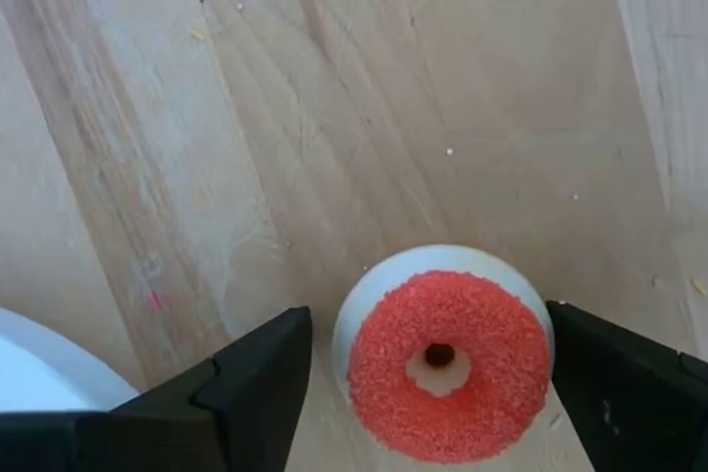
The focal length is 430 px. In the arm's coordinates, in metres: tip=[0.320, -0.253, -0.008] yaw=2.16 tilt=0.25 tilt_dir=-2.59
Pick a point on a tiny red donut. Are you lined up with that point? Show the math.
Tiny red donut: at (438, 361)
Going straight down, the gripper lands at: (422, 314)
Error right in the image ≈ 0.002 m
Error up in the image ≈ -0.007 m
Image right, in the arm's axes = (cos(yaw), sin(yaw)) = (cos(2.16), sin(2.16)) = (-0.556, 0.831)
Image up, in the arm's axes = (-sin(yaw), cos(yaw)) = (-0.831, -0.556)
Move = error right · image right + error up · image up = 0.002 · (-0.556, 0.831) + (-0.007) · (-0.831, -0.556) = (0.005, 0.006) m
Goal = tip + move = (0.320, -0.253) + (0.005, 0.006) = (0.325, -0.247) m
Length of the move = √(0.005² + 0.006²) = 0.008 m
Lined up (within 0.02 m)? 0.008 < 0.02, so yes
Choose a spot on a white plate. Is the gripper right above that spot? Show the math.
White plate: at (12, 361)
Going straight down, the gripper lands at: (422, 314)
Error right in the image ≈ -0.097 m
Error up in the image ≈ -0.008 m
Image right, in the arm's axes = (cos(yaw), sin(yaw)) = (cos(2.16), sin(2.16)) = (-0.556, 0.831)
Image up, in the arm's axes = (-sin(yaw), cos(yaw)) = (-0.831, -0.556)
Move = error right · image right + error up · image up = -0.097 · (-0.556, 0.831) + (-0.008) · (-0.831, -0.556) = (0.061, -0.076) m
Goal = tip + move = (0.320, -0.253) + (0.061, -0.076) = (0.381, -0.329) m
Length of the move = √(0.061² + (-0.076)²) = 0.097 m
Lined up (within 0.02 m)? 0.097 ≥ 0.02, so no
